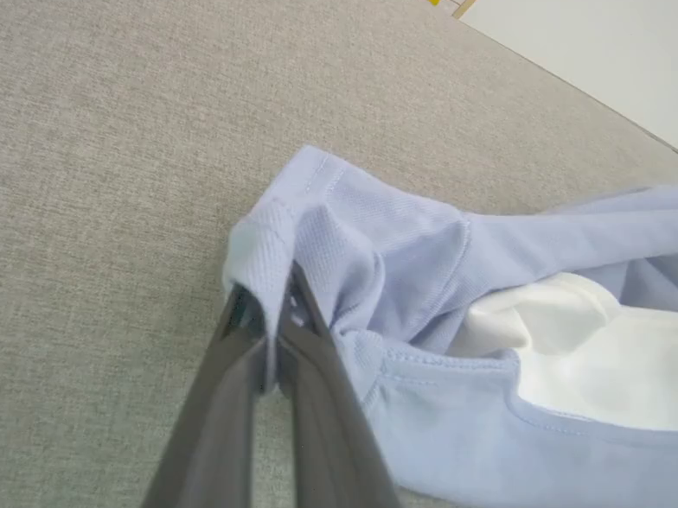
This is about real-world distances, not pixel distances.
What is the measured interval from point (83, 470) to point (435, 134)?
0.251 metres

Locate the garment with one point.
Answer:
(438, 240)

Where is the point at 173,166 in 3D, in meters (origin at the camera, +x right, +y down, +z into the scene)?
(-0.068, -0.037, 0.168)

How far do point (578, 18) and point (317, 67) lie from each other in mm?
1080

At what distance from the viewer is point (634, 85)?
124.2cm

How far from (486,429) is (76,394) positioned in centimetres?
16.3

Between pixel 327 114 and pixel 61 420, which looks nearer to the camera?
pixel 61 420

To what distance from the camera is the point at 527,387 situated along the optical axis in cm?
20.7

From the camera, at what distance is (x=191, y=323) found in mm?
153

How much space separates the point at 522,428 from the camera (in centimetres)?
20.3

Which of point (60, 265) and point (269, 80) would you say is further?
point (269, 80)

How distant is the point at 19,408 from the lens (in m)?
0.115

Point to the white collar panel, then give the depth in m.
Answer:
(610, 369), 0.231 m

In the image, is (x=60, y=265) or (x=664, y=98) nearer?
(x=60, y=265)

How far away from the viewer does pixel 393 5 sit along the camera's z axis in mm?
331

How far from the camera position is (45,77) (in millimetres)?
149

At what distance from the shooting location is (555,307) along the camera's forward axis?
21.2 cm

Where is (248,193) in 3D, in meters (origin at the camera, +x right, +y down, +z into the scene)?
(-0.040, -0.027, 0.183)
